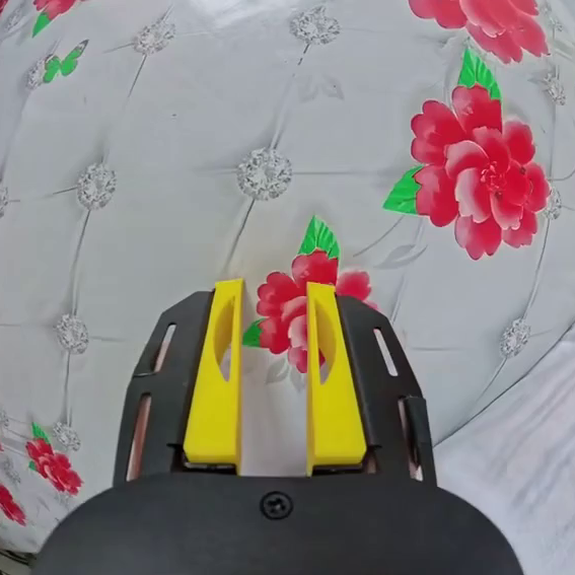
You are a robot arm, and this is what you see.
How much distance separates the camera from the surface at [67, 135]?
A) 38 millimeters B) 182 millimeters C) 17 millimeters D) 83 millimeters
B
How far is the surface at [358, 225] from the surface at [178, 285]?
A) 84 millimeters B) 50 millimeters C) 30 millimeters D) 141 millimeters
D
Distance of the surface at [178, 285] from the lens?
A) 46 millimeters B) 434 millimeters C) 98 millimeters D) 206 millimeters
D
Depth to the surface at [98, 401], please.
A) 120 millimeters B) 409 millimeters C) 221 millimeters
C
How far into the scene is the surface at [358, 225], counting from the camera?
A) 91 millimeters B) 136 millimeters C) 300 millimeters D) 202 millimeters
D
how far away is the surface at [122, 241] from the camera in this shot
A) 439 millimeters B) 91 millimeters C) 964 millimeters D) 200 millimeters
D
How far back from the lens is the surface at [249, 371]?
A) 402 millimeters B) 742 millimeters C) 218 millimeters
C
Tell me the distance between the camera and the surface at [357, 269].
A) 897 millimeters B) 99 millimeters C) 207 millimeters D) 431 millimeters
C
